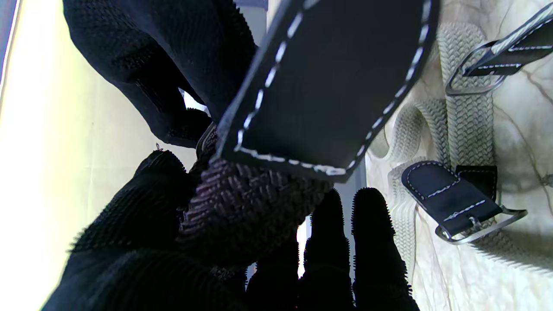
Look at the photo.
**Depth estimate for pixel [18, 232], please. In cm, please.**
36.4 cm from the camera.

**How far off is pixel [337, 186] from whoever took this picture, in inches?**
Looks like 16.6 in.

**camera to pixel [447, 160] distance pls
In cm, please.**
Estimated at 18.8 cm.

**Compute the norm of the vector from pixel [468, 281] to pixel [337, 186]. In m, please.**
Straight line: 0.233 m.

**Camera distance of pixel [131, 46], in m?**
Roughly 0.090 m from the viewpoint.

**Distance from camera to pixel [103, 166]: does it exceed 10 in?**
yep

